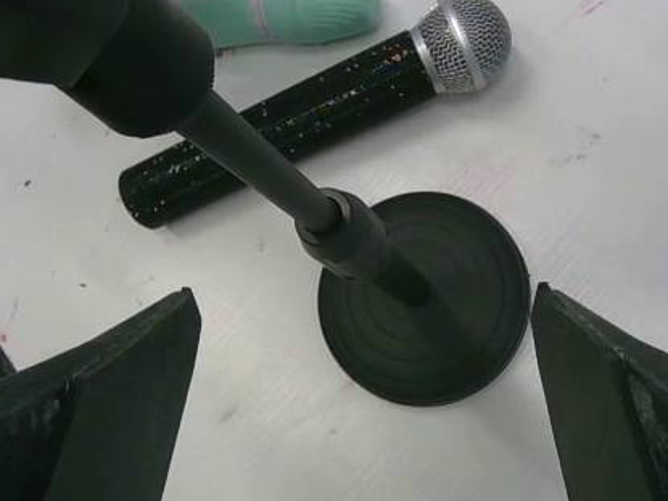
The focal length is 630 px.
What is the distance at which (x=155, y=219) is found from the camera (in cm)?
37.0

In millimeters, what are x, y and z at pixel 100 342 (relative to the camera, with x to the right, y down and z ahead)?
(-41, 16, 115)

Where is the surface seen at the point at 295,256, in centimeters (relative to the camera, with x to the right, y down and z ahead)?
(-2.1, 0.3, 36.0)

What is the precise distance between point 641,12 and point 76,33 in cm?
32.7

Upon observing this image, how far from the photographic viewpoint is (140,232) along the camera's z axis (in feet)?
1.312

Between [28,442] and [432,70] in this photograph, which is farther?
[432,70]

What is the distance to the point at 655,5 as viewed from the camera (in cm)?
32.1

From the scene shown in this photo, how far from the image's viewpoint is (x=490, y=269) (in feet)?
1.008

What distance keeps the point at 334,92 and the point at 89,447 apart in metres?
0.261

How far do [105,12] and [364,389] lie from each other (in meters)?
0.262

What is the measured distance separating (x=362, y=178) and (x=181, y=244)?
0.387 feet

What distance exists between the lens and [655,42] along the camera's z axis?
31.7 cm

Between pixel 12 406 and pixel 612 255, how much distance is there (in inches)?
11.03

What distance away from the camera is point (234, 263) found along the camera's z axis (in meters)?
0.373

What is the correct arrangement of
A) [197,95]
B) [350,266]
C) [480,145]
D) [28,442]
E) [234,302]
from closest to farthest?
[28,442]
[197,95]
[350,266]
[480,145]
[234,302]

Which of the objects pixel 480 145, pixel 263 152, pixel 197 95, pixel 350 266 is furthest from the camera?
pixel 480 145

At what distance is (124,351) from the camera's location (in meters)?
0.112

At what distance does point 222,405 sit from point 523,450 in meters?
0.161

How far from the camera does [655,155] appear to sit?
0.999ft

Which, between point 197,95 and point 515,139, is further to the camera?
point 515,139

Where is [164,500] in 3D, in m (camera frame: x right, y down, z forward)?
(-0.090, 0.134, 0.354)

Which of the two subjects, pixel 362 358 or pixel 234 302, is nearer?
pixel 362 358

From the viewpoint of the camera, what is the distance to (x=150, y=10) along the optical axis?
0.319 ft
